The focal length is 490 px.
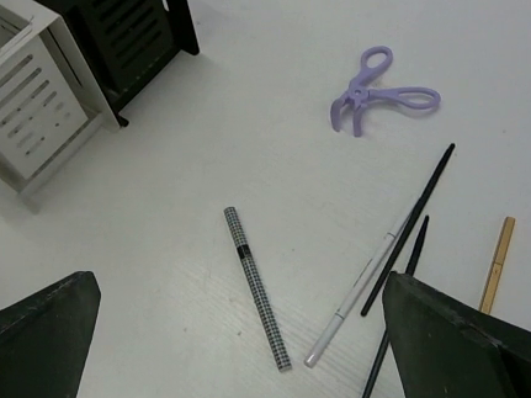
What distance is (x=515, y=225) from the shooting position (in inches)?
14.33

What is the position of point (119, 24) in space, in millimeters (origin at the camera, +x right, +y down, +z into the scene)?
(-113, -136, 375)

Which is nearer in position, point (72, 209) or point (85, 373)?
point (85, 373)

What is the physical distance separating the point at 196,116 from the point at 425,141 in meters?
0.195

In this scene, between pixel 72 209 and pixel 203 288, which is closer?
pixel 203 288

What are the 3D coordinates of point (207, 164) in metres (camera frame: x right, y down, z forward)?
(-0.049, -0.029, 0.406)

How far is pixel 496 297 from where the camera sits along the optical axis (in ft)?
1.116

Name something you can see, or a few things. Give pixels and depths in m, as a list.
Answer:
- white pencil [352, 301]: 0.342 m
- tan stick [496, 264]: 0.346 m
- checkered pencil [257, 287]: 0.346 m

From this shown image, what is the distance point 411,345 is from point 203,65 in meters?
0.385

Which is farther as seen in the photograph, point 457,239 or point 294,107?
point 294,107

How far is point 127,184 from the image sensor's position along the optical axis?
0.403 meters

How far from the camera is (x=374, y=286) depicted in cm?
34.7

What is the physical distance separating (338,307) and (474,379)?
0.843 feet

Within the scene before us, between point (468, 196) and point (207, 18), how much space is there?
299 millimetres

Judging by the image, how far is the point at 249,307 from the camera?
1.140 feet

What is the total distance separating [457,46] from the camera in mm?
447

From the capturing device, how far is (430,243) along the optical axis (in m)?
0.362

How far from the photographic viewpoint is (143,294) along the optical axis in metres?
0.357
